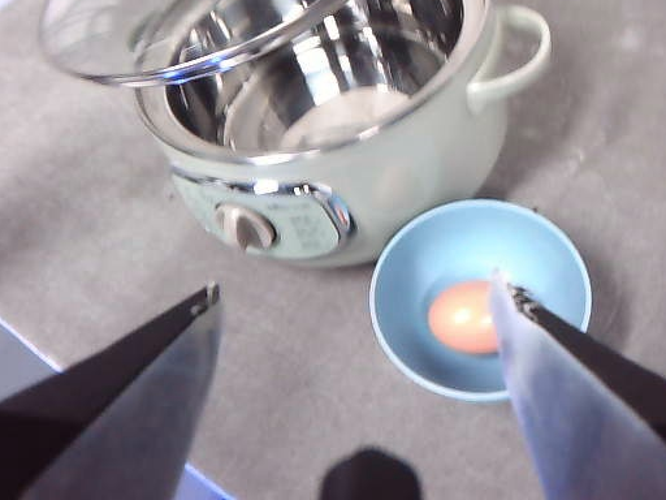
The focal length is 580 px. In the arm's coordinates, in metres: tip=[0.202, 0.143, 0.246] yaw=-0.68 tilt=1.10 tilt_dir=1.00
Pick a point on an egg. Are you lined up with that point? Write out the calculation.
Egg: pixel (465, 317)
Where the gripper would land if lowered straight down: below the picture
Gap right in the picture ~ 0.022 m
Gap up in the picture ~ 0.096 m
Picture right, in the arm's axes = (cos(yaw), sin(yaw)) = (cos(-0.68), sin(-0.68)) = (0.778, -0.629)
Picture up, in the arm's axes = (-sin(yaw), cos(yaw)) = (0.629, 0.778)
Move = gap right * picture right + gap up * picture up = 0.022 * (0.778, -0.629) + 0.096 * (0.629, 0.778) = (0.077, 0.061) m
New position = tip + move = (0.202, 0.143) + (0.077, 0.061) = (0.279, 0.204) m
Length of the move = sqrt(0.077**2 + 0.061**2) = 0.098 m
Lined up (within 0.02 m)? 0.098 >= 0.02, so no
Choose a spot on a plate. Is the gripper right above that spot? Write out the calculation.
Plate: pixel (520, 253)
Where the gripper would land if lowered straight down: below the picture
Gap right in the picture ~ 0.060 m
Gap up in the picture ~ 0.139 m
Picture right, in the arm's axes = (cos(yaw), sin(yaw)) = (cos(-0.68), sin(-0.68)) = (0.778, -0.629)
Picture up, in the arm's axes = (-sin(yaw), cos(yaw)) = (0.629, 0.778)
Move = gap right * picture right + gap up * picture up = 0.060 * (0.778, -0.629) + 0.139 * (0.629, 0.778) = (0.134, 0.070) m
New position = tip + move = (0.202, 0.143) + (0.134, 0.070) = (0.336, 0.213) m
Length of the move = sqrt(0.134**2 + 0.070**2) = 0.151 m
Lined up (within 0.02 m)? 0.151 >= 0.02, so no
